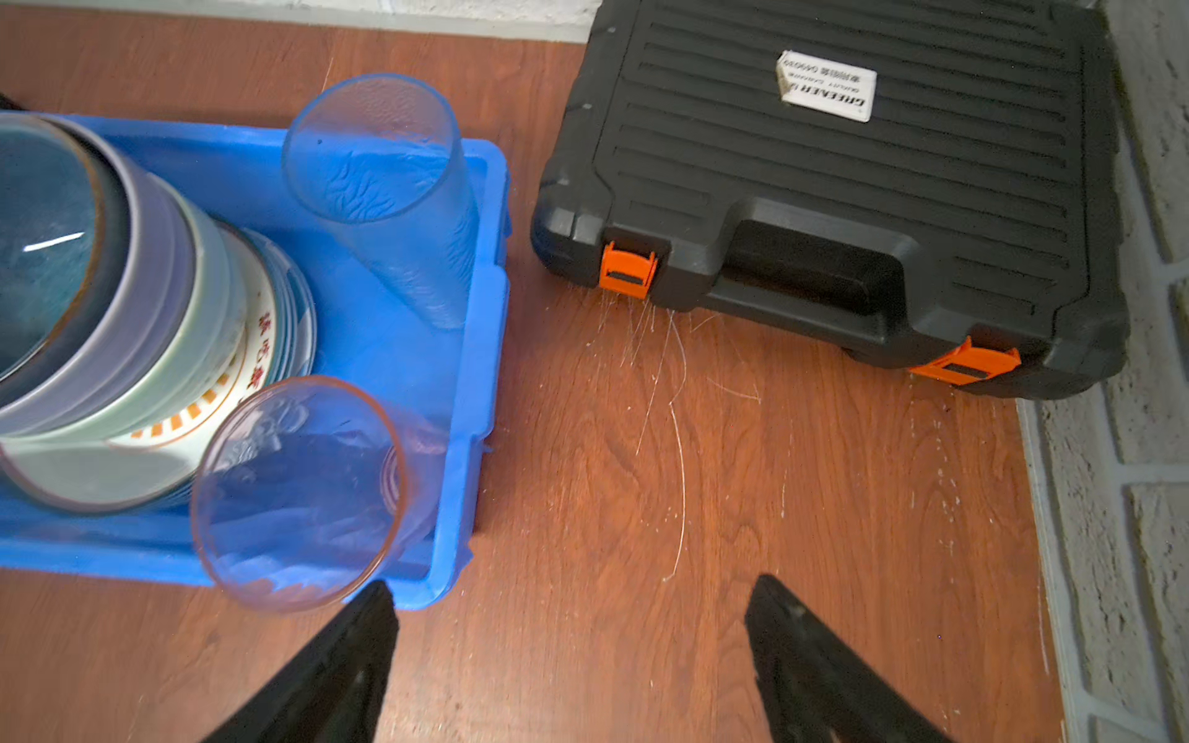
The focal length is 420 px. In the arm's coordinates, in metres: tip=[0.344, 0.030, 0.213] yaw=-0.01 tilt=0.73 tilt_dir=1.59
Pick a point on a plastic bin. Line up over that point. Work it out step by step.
Plastic bin: pixel (381, 349)
Spot straight below the gripper: (573, 519)
Error right in the picture ≈ -0.147 m
Error up in the picture ≈ 0.118 m
Picture right, in the arm's axes = (cos(yaw), sin(yaw)) = (cos(-0.01), sin(-0.01)) = (1.000, -0.010)
Picture up, in the arm's axes = (-sin(yaw), cos(yaw)) = (0.010, 1.000)
Move = error right * picture right + error up * picture up = -0.147 * (1.000, -0.010) + 0.118 * (0.010, 1.000) = (-0.146, 0.119) m
Target = tip + move = (0.344, 0.030) + (-0.146, 0.119) = (0.198, 0.149) m
Length of the move = sqrt((-0.146)^2 + 0.119^2) = 0.188 m
Already lined up (within 0.02 m)? 0.188 >= 0.02, so no
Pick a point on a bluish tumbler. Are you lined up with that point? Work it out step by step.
Bluish tumbler: pixel (361, 130)
Spot straight below the gripper: (573, 519)
Error right in the picture ≈ -0.114 m
Error up in the picture ≈ 0.200 m
Picture right, in the arm's axes = (cos(yaw), sin(yaw)) = (cos(-0.01), sin(-0.01)) = (1.000, -0.010)
Picture up, in the arm's axes = (-sin(yaw), cos(yaw)) = (0.010, 1.000)
Move = error right * picture right + error up * picture up = -0.114 * (1.000, -0.010) + 0.200 * (0.010, 1.000) = (-0.112, 0.201) m
Target = tip + move = (0.344, 0.030) + (-0.112, 0.201) = (0.232, 0.231) m
Length of the move = sqrt((-0.112)^2 + 0.201^2) = 0.230 m
Lined up (within 0.02 m)? 0.230 >= 0.02, so no
